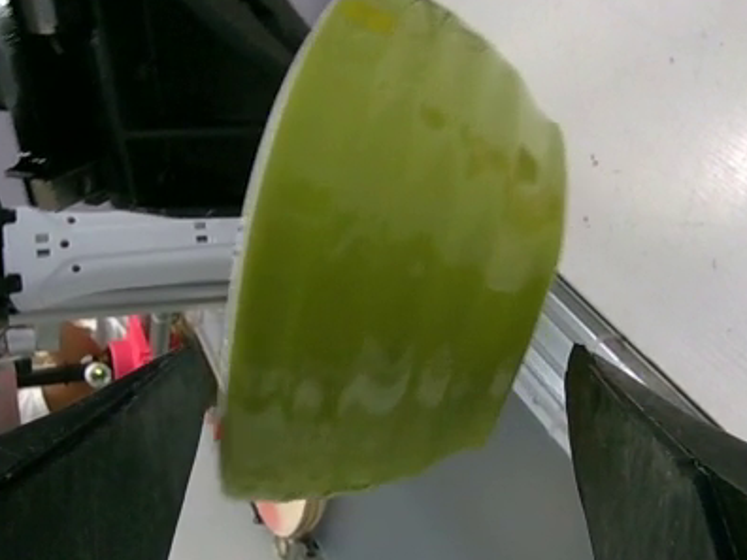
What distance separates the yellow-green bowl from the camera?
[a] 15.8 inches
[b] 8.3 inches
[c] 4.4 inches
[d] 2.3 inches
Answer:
[c] 4.4 inches
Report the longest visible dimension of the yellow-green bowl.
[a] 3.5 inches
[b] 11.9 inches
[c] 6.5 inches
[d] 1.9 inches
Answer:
[a] 3.5 inches
